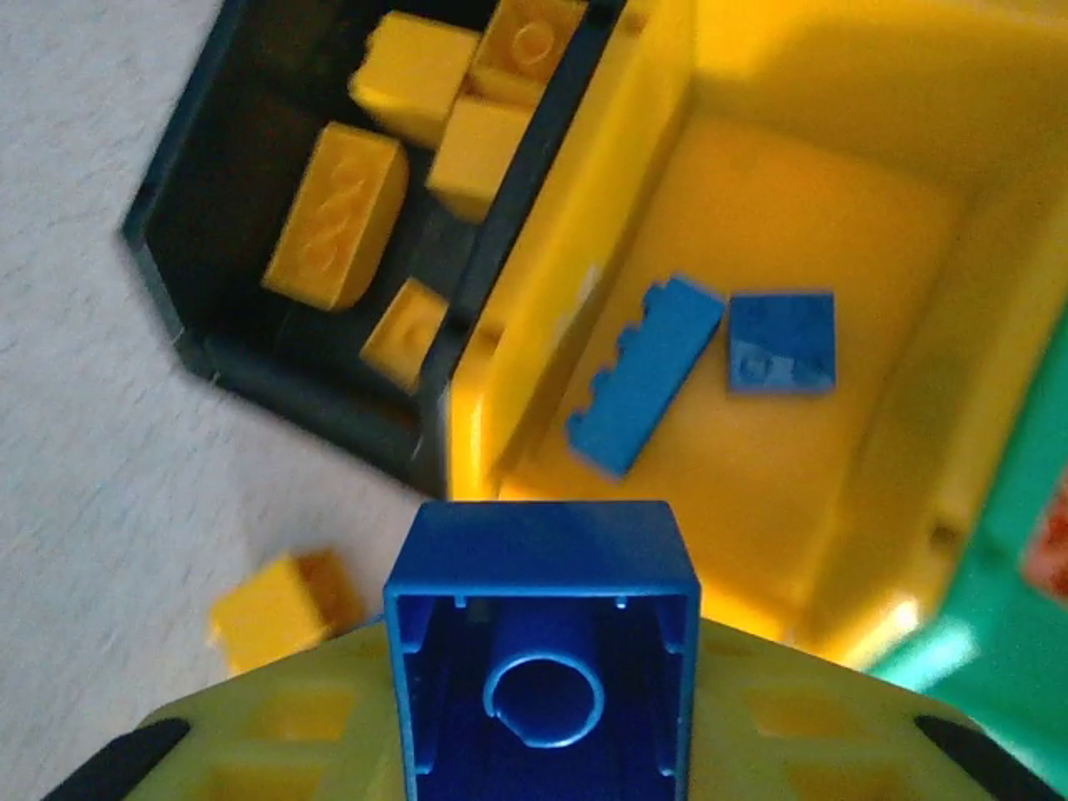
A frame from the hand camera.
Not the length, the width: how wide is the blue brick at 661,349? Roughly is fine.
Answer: 21mm
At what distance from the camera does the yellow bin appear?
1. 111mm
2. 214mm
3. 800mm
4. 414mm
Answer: 2
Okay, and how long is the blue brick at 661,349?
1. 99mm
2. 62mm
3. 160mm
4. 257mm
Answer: 2
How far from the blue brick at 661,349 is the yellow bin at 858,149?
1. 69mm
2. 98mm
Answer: 2
